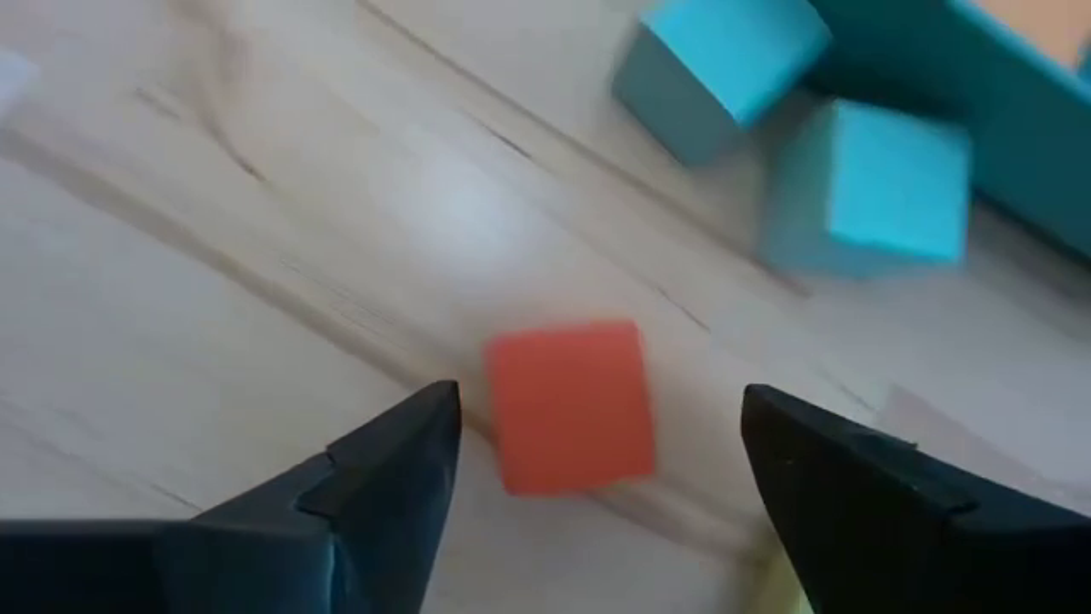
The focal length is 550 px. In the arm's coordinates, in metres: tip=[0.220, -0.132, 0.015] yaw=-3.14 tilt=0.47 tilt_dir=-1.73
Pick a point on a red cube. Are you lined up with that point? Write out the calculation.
Red cube: at (571, 406)
Spot straight below the gripper: (600, 403)
Offset right in the image ≈ -0.006 m
Offset up in the image ≈ -0.001 m
Image right, in the arm's axes = (cos(yaw), sin(yaw)) = (cos(-3.14), sin(-3.14)) = (-1.000, -0.002)
Image up, in the arm's axes = (-sin(yaw), cos(yaw)) = (0.002, -1.000)
Move = offset right × image right + offset up × image up = -0.006 × (-1.000, -0.002) + (-0.001) × (0.002, -1.000) = (0.006, 0.001) m
Goal = tip + move = (0.220, -0.132) + (0.006, 0.001) = (0.226, -0.131) m
Distance to move = √(0.006² + 0.001²) = 0.006 m
Lined up (within 0.02 m)? 0.006 < 0.02, so yes
